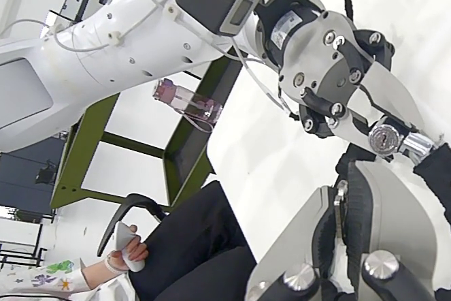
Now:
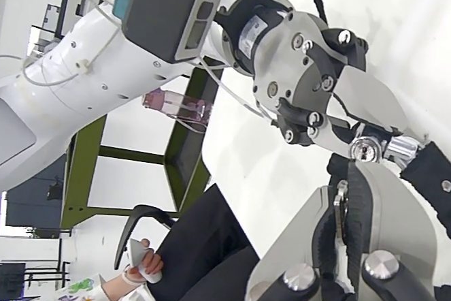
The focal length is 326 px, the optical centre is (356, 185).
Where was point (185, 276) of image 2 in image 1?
[169, 269]
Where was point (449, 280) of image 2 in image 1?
[446, 284]
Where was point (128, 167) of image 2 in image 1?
[128, 156]
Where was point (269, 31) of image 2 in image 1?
[303, 26]
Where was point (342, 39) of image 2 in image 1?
[372, 40]
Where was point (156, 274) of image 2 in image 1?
[139, 262]
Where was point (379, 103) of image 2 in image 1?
[401, 100]
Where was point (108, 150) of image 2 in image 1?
[111, 136]
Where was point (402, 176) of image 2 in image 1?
[415, 171]
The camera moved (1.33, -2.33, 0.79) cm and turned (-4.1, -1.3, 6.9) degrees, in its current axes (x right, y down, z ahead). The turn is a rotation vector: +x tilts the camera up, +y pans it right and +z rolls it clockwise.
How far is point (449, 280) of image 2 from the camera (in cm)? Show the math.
In image 1: (446, 284)
Lens distortion: small
Without the rotation = (446, 284) rotated by (4.1, 1.3, -6.9) degrees = (462, 248)
Parallax in y = 248 − 280 = -32 px
Pixels from centre = 248 − 185 = 63 px
Depth = (focal length × move down − pixels from centre × move ahead) / parallax = (326 × (-2.33) − 63 × 0.79) / (-32) = (-759.58 − 49.77) / (-32) = -809.35 / (-32) = 25.3 cm
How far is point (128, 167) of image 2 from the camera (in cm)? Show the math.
In image 1: (128, 156)
Lens distortion: too large to triangulate
Depth ≈ 358.0 cm
